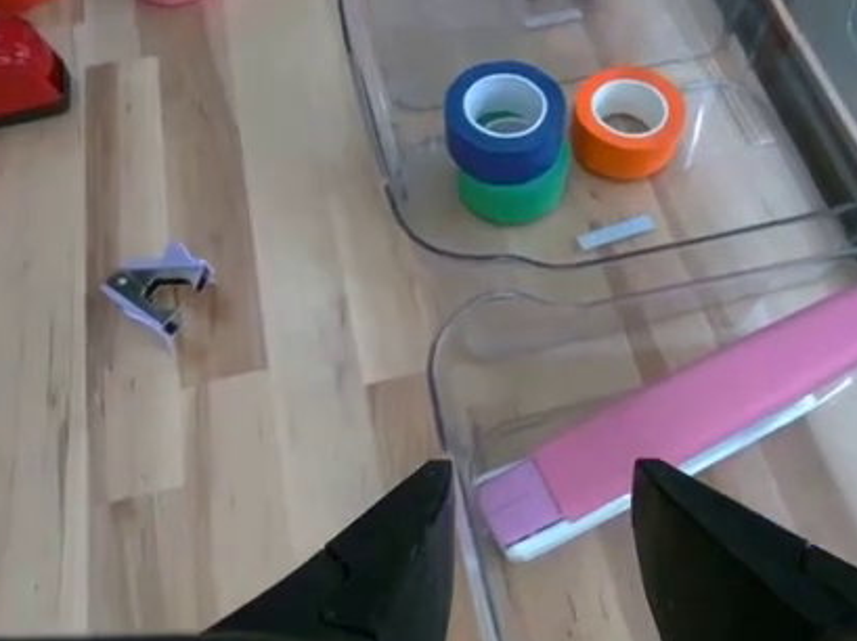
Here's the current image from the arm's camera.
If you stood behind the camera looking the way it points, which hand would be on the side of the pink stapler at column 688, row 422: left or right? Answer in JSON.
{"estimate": "right"}

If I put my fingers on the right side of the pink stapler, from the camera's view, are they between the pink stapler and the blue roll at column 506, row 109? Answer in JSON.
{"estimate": "no"}

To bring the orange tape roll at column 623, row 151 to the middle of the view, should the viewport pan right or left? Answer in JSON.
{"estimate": "right"}

